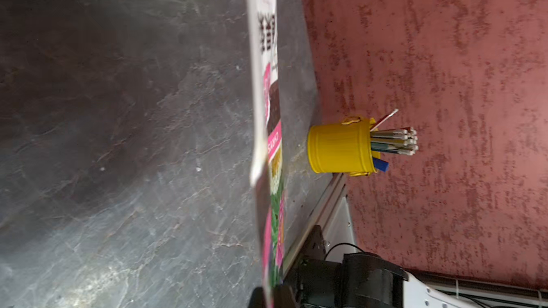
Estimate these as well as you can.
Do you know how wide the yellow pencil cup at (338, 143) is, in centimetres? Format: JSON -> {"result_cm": 11.2}
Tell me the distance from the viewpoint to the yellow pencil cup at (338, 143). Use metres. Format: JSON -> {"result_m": 0.496}
